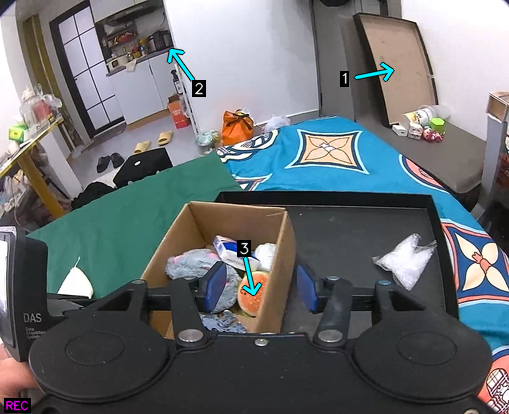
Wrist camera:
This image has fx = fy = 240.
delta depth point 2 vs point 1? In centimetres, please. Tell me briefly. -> How much farther point 2 is than point 1 from the camera: 131.3 cm.
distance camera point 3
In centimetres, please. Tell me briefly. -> Along the camera's viewing axis, point 3 is 28.3 cm out.
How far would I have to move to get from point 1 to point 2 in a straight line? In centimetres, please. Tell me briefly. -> From point 1 to point 2 it is 224.6 cm.
